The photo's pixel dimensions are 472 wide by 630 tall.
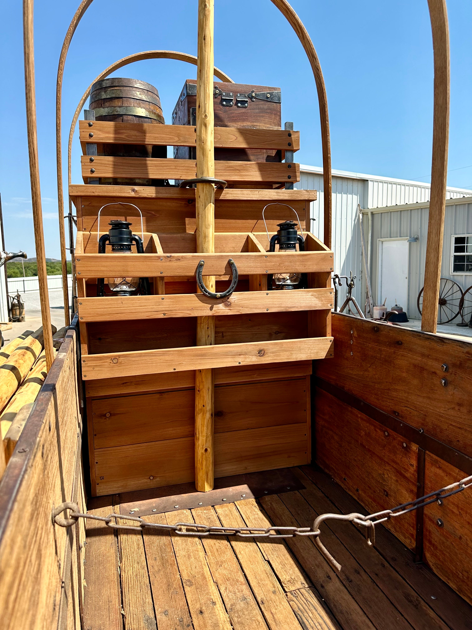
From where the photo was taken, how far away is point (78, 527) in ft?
5.51

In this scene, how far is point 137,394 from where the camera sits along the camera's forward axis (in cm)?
252

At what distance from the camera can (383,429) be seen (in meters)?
2.16

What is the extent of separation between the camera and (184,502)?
2.46m

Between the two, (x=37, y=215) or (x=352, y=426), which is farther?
(x=352, y=426)

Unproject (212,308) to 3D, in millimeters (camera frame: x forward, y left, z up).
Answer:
(2197, 120, 34)

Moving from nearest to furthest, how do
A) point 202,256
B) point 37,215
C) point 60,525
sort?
point 60,525
point 37,215
point 202,256

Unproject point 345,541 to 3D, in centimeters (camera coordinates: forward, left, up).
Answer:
(212, -54, -112)

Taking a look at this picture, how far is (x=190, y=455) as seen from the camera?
264 centimetres

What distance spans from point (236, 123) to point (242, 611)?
107 inches

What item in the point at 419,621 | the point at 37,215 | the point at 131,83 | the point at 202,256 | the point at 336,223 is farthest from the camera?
the point at 336,223

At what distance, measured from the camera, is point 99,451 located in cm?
247

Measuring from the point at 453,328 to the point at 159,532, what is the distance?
1004cm

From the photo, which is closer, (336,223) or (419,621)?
(419,621)

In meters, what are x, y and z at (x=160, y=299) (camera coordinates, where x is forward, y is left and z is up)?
(2.12, 0.37, 0.08)

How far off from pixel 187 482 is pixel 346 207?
1119 cm

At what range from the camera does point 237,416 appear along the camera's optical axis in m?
2.72

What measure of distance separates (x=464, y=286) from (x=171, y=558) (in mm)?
10949

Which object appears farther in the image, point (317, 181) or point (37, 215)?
point (317, 181)

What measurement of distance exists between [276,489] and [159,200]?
1876 millimetres

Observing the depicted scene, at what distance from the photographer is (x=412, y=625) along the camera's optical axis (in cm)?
162

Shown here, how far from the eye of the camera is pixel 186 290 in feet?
8.41

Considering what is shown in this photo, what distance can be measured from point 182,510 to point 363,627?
1107 millimetres
